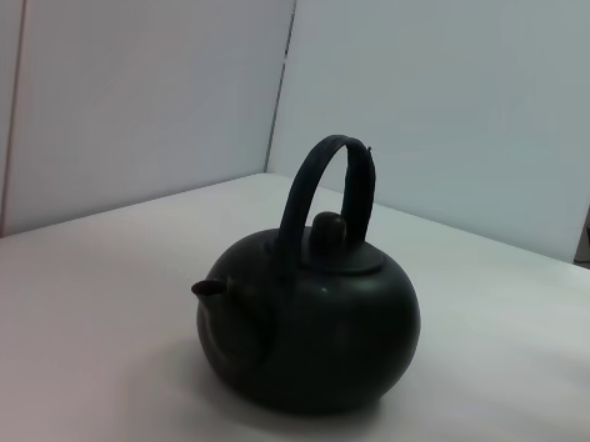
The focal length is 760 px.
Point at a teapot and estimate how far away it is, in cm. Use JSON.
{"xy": [313, 321], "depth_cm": 40.8}
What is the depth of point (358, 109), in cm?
93.2
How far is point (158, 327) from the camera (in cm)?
50.7
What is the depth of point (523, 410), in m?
0.499
